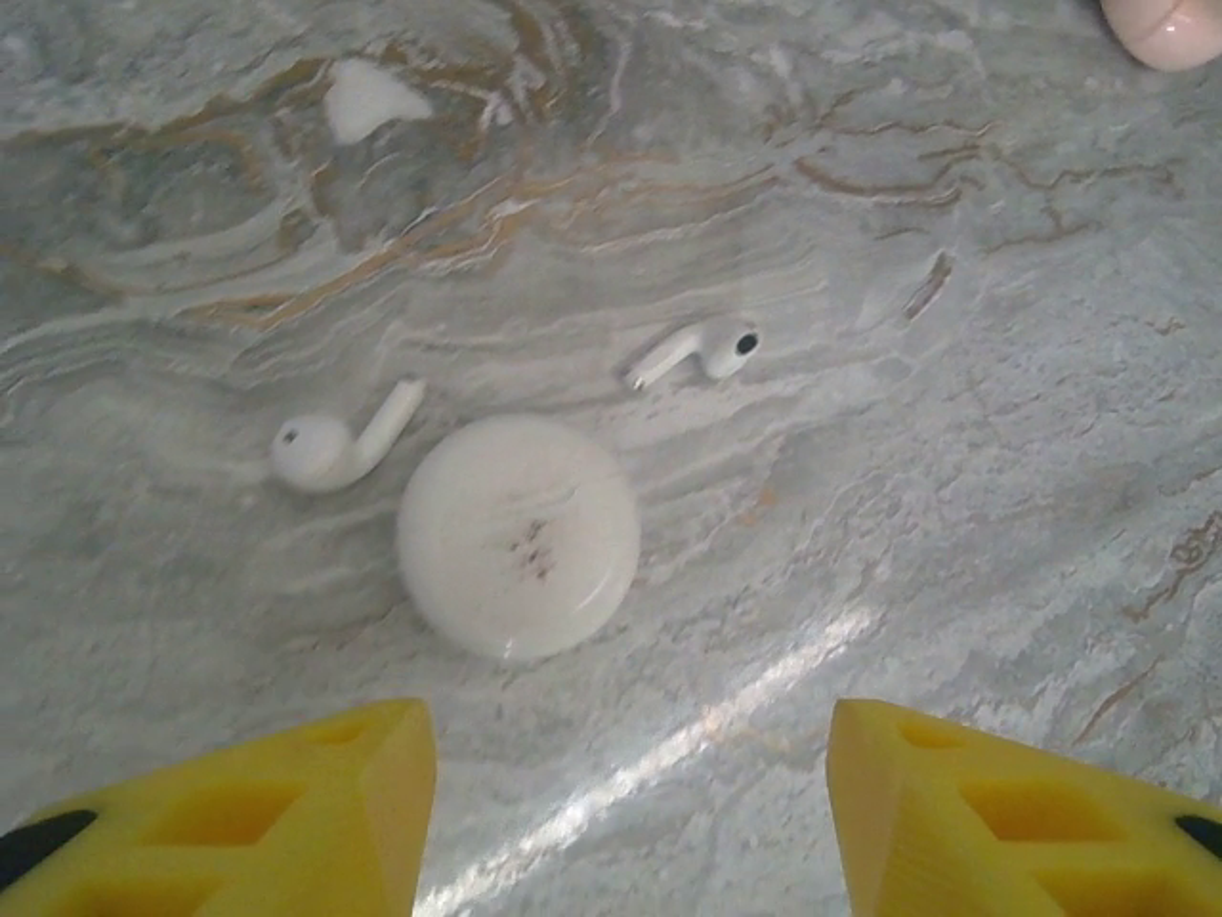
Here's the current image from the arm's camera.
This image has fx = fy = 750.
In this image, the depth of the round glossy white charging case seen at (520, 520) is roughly 14 cm.
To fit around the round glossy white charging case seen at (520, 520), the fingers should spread 5 cm.
